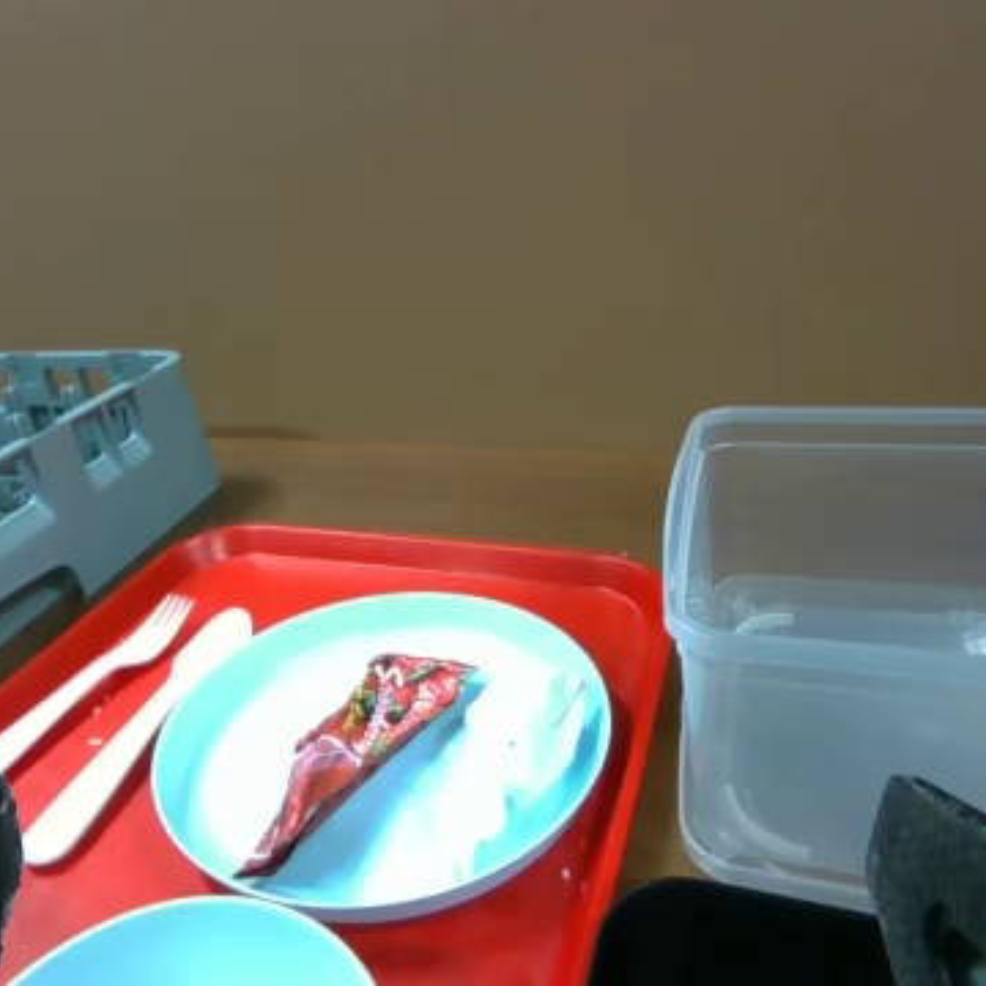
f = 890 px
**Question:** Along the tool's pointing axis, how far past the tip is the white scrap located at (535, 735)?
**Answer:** Around 22cm forward.

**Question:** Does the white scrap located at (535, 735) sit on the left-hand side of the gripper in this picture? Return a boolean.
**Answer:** False

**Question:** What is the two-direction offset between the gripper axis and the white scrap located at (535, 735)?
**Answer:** It's 4cm right and 17cm down in the gripper's frame.

